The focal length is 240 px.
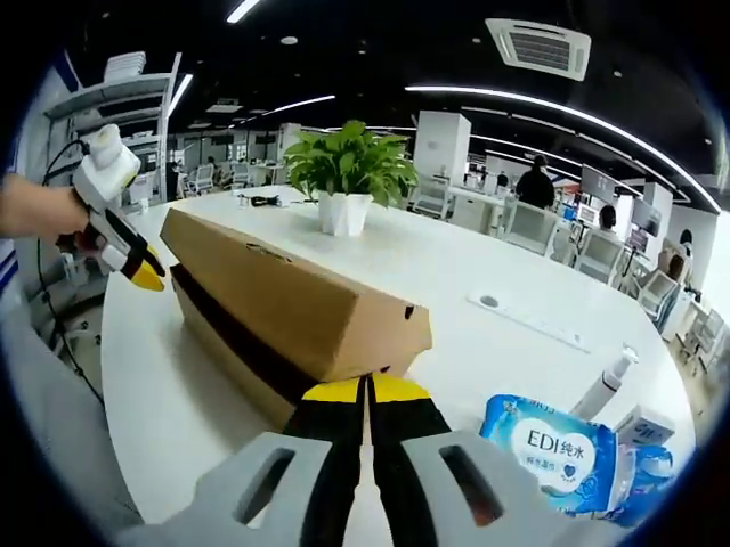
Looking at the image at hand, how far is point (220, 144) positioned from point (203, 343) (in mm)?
7257

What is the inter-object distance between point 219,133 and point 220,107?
102.0 centimetres

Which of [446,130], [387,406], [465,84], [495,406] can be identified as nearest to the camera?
[387,406]

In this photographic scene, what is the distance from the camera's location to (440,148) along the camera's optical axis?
4830 millimetres

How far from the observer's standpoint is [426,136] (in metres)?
4.891

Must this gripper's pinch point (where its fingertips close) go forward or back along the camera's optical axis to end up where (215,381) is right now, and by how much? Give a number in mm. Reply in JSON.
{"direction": "forward", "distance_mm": 82}

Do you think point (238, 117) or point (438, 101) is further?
point (238, 117)

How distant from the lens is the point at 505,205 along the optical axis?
2447 mm

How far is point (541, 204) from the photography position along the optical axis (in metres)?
1.957

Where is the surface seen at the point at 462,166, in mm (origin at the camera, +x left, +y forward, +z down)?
(-2278, 5040, -2447)

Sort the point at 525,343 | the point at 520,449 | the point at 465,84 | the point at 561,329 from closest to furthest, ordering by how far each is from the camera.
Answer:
the point at 520,449 → the point at 525,343 → the point at 561,329 → the point at 465,84

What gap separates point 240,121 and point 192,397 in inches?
296.42

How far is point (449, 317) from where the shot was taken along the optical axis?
0.377 metres

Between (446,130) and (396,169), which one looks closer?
(396,169)

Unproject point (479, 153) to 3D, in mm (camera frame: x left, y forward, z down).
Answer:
(-2916, 5207, -3011)

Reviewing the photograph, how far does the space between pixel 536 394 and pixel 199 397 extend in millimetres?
404

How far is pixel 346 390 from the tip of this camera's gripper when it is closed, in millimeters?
43

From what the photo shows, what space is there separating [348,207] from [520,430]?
61.4 centimetres

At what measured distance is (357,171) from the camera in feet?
1.933

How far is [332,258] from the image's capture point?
21.45 inches

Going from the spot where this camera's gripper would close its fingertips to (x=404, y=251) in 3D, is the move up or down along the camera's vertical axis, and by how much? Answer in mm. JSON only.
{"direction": "up", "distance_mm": 104}

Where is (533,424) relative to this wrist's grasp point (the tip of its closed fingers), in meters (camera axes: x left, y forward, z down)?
(-0.144, 0.021, 0.090)

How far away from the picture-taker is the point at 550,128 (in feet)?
10.570

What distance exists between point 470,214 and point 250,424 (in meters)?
3.200

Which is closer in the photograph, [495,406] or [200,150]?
[495,406]

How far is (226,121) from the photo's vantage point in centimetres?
497.4

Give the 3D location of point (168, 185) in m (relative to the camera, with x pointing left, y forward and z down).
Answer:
(2.117, 1.796, -0.903)
